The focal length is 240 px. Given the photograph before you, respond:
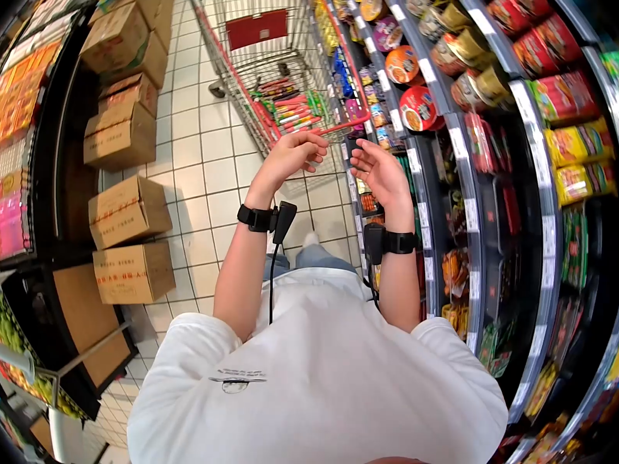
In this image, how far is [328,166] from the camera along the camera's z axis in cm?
145.8

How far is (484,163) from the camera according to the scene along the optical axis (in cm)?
53.7

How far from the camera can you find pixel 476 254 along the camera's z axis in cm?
60.1

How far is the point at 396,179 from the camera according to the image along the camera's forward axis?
1.198ft

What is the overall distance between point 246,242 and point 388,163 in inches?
10.23

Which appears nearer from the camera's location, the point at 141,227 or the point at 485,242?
the point at 485,242

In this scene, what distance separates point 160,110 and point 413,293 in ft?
5.782

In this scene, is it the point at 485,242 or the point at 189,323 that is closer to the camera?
the point at 189,323

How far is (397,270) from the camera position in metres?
0.381

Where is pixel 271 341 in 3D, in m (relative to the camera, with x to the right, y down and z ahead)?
(-0.049, 0.141, 0.283)

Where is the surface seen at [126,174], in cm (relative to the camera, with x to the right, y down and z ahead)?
(-122.4, -38.8, 122.3)

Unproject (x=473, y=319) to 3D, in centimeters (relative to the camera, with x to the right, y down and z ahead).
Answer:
(54.7, 29.1, 61.8)

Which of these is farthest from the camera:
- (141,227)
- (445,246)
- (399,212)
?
(141,227)

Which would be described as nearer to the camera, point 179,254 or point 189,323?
point 189,323

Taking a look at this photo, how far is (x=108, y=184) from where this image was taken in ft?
3.860

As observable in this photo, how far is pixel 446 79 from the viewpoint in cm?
58.3

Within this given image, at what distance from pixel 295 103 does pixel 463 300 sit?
3.637 ft

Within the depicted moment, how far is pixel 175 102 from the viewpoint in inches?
50.32

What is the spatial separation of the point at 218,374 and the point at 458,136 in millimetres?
795

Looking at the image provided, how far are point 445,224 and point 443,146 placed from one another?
319 millimetres

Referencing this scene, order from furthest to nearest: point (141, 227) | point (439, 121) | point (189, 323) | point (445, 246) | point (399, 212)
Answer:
point (141, 227) → point (445, 246) → point (439, 121) → point (399, 212) → point (189, 323)

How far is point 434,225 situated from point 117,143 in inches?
61.11

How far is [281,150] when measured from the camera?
1.203ft
